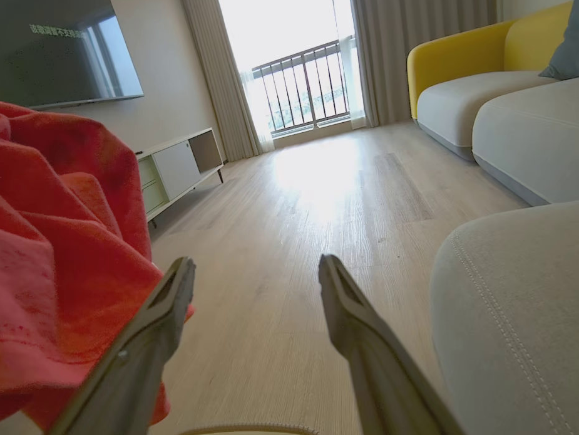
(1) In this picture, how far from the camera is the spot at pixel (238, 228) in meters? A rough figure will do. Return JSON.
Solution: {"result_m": 1.6}
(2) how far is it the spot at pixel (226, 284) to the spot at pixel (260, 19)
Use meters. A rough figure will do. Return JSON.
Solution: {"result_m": 3.2}
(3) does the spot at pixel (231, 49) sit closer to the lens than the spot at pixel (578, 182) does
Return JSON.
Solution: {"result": false}
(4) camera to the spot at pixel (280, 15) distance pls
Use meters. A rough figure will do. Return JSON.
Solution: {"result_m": 3.3}
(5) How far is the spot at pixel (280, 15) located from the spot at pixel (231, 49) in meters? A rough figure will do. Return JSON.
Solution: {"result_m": 0.6}
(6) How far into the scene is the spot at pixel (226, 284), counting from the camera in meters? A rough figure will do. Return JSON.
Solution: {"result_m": 1.2}
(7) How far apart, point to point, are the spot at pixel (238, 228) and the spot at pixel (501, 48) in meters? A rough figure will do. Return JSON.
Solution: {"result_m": 2.2}
